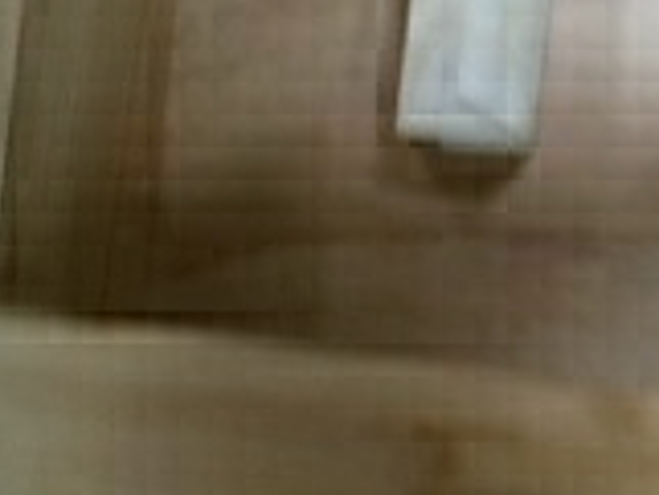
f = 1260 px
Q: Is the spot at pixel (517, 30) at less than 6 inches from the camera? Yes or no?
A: No.
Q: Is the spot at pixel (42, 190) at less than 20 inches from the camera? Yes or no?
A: Yes.
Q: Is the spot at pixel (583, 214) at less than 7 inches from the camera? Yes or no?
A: No.
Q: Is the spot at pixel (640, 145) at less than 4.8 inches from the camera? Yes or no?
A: No.
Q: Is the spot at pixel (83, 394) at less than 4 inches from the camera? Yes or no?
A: No.
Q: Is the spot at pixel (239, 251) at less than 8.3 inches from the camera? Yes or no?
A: No.
